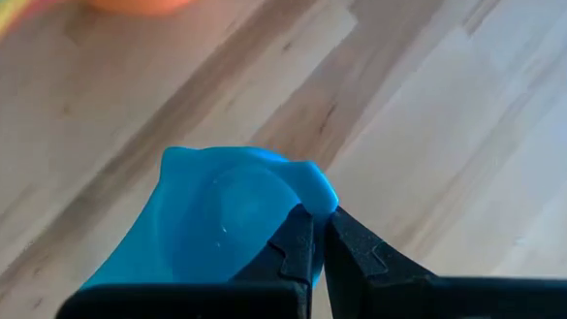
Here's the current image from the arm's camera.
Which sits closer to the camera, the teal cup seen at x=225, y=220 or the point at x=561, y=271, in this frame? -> the teal cup seen at x=225, y=220
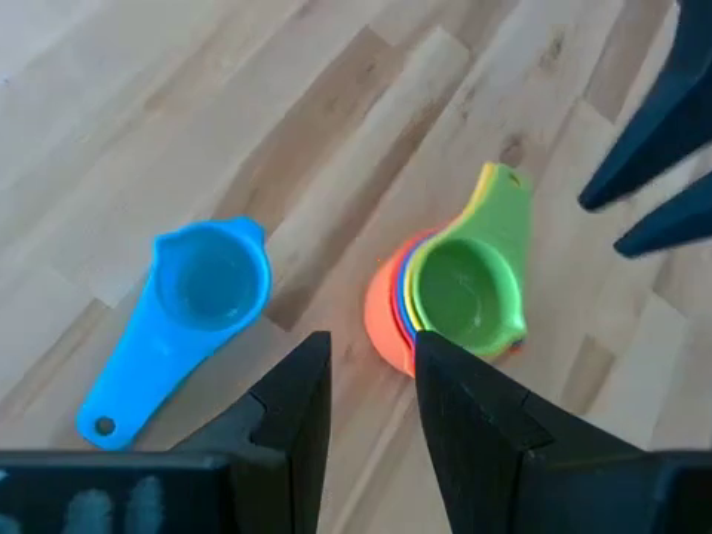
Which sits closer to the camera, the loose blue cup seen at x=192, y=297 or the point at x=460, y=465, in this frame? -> the point at x=460, y=465
